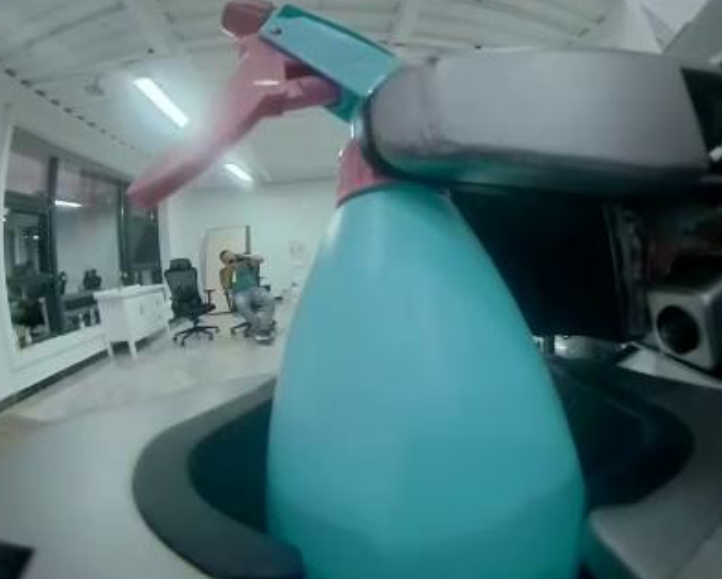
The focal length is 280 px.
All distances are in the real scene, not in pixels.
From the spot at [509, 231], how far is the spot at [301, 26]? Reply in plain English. Measured point to point, the spot at [509, 231] and the spot at [301, 26] are 14.0 cm apart.
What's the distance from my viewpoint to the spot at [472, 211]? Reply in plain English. The spot at [472, 211] lies at roughly 8.8 cm from the camera.
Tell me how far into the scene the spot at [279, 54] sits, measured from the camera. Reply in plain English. The camera is separated from the spot at [279, 54] by 10.5 cm.
